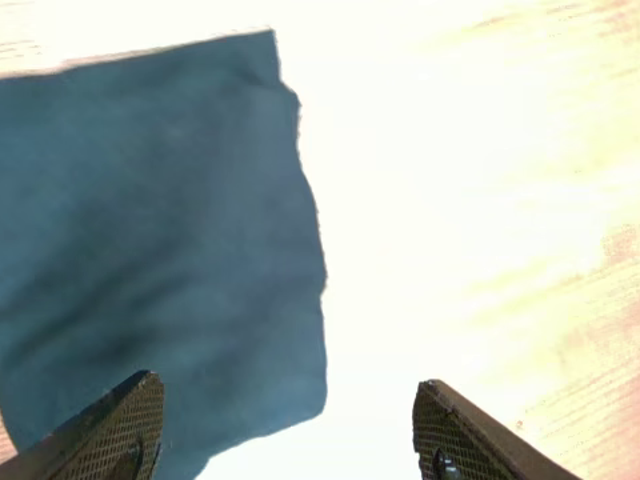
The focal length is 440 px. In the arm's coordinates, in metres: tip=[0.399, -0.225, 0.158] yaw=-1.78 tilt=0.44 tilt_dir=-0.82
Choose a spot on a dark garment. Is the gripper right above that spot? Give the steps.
Dark garment: at (150, 255)
Spot straight below the gripper: (223, 282)
Error right in the picture ≈ -0.035 m
Error up in the picture ≈ 0.015 m
Picture right, in the arm's axes = (cos(yaw), sin(yaw)) = (cos(-1.78), sin(-1.78)) = (-0.208, -0.978)
Picture up, in the arm's axes = (-sin(yaw), cos(yaw)) = (0.978, -0.208)
Move = error right × picture right + error up × picture up = -0.035 × (-0.208, -0.978) + 0.015 × (0.978, -0.208) = (0.022, 0.031) m
New position = tip + move = (0.399, -0.225) + (0.022, 0.031) = (0.421, -0.194) m
Distance to move = √(0.022² + 0.031²) = 0.038 m
Lined up (within 0.02 m)? 0.038 ≥ 0.02, so no
